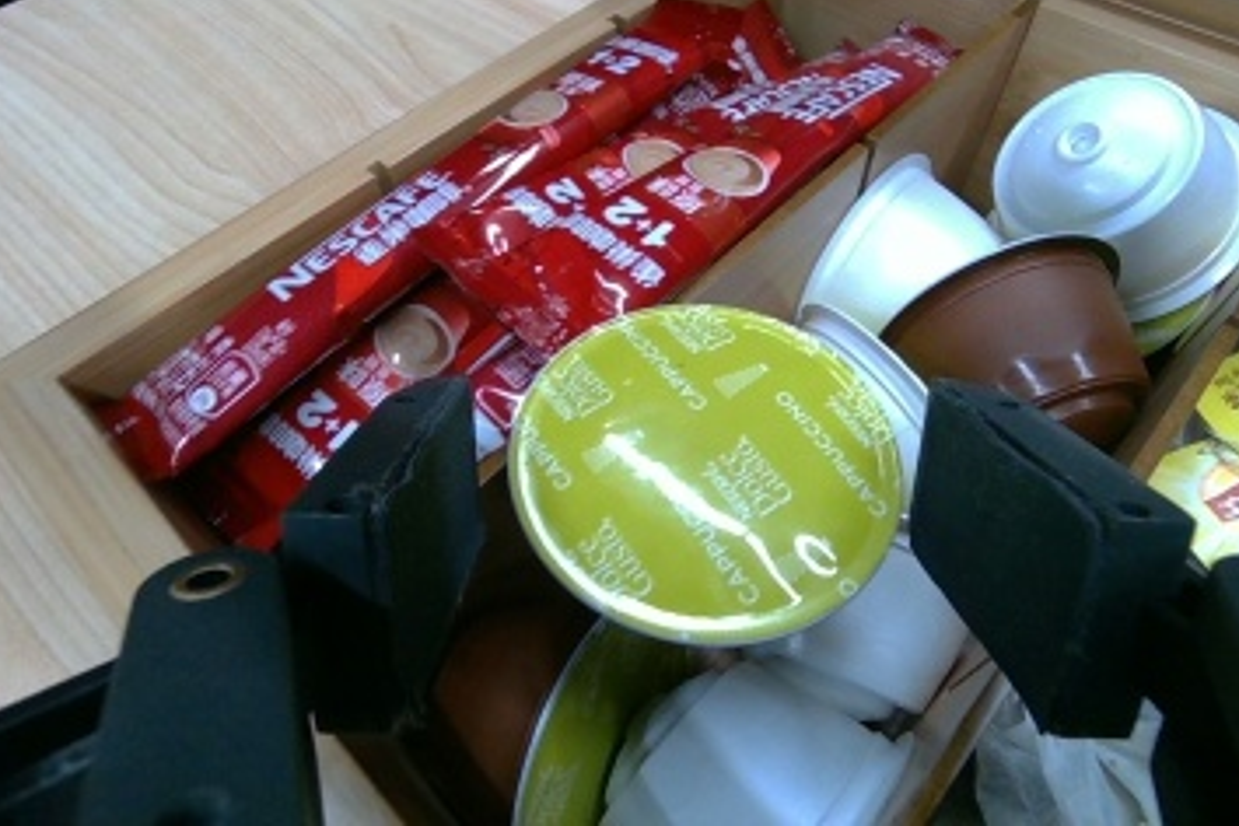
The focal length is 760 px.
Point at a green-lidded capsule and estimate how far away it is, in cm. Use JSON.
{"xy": [705, 470], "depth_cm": 8.7}
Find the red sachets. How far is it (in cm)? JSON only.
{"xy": [593, 180], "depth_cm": 14.6}
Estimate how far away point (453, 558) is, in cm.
8.1
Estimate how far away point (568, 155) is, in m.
0.151
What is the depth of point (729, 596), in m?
0.079
